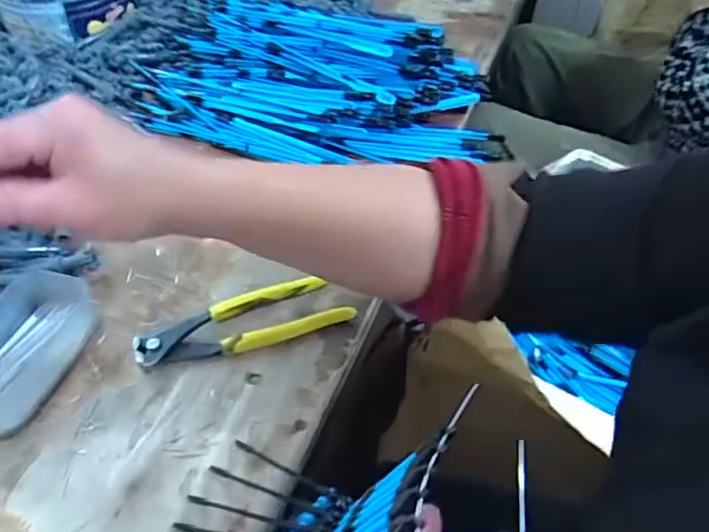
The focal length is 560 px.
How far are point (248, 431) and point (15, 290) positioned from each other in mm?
227

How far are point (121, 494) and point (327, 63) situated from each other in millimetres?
470

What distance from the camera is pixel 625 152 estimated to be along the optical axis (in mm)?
849

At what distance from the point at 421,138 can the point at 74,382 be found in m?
0.409

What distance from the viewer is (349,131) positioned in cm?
58.2

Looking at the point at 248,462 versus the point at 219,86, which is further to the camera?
the point at 219,86

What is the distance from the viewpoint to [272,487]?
34.5 centimetres

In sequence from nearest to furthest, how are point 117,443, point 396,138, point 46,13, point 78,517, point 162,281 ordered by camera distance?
point 78,517
point 117,443
point 162,281
point 396,138
point 46,13

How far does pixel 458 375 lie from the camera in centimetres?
65.5

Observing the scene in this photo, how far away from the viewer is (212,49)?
0.651m

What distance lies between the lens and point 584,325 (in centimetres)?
33.3

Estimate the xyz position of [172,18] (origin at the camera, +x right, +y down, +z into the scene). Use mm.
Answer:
(-263, -358, 791)

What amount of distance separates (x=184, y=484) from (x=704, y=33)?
2.611 feet

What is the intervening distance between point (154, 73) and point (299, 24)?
188 mm

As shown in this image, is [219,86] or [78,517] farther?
[219,86]

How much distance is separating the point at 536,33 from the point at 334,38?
0.577m

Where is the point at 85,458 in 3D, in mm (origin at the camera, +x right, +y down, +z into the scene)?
(-175, 126, 352)

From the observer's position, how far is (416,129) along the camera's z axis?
60.2cm

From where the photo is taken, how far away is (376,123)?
1.886ft

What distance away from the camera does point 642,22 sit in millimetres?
1072

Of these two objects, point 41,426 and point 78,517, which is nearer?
point 78,517

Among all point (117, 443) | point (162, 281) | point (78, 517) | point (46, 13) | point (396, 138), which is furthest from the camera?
point (46, 13)

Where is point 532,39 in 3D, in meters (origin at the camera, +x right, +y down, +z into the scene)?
(0.316, -0.405, 1.024)
